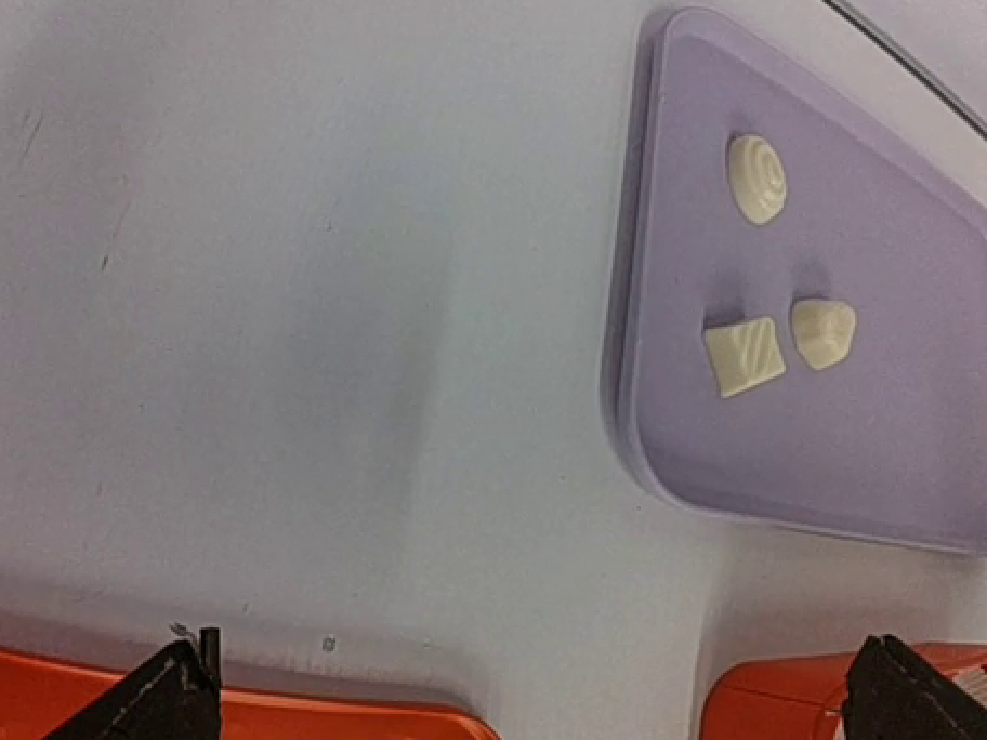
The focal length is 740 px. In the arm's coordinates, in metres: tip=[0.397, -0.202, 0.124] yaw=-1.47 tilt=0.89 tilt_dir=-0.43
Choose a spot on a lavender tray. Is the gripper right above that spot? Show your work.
Lavender tray: at (901, 459)
Going straight down, the gripper lands at: (311, 608)
Gap right in the image ≈ 0.273 m
Gap up in the image ≈ 0.050 m
Image right, in the arm's axes = (cos(yaw), sin(yaw)) = (cos(-1.47), sin(-1.47)) = (0.101, -0.995)
Image up, in the arm's axes = (-sin(yaw), cos(yaw)) = (0.995, 0.101)
Move = gap right × image right + gap up × image up = 0.273 × (0.101, -0.995) + 0.050 × (0.995, 0.101) = (0.077, -0.267) m
New position = tip + move = (0.397, -0.202) + (0.077, -0.267) = (0.474, -0.469) m
Distance to move = √(0.077² + (-0.267)²) = 0.278 m
Lined up (within 0.02 m)? 0.278 ≥ 0.02, so no
